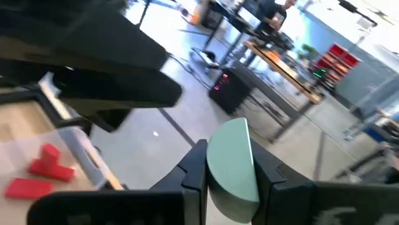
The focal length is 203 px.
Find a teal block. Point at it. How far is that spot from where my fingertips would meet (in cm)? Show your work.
Where the fingertips would meet: at (222, 147), depth: about 10.9 cm
Teal block: at (232, 155), depth: about 8.2 cm
Forward = object depth - fingertip depth = 8.2 - 10.9 = -2.7 cm
Right of the fingertips: about 0.1 cm
Down from the fingertips: about -0.1 cm
Distance = sqrt(forward^2 + right^2 + down^2) = sqrt((-2.7)^2 + 0.1^2 + (-0.1)^2) = 2.7 cm
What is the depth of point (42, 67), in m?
0.122
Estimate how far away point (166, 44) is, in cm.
356.4
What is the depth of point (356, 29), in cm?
386.1
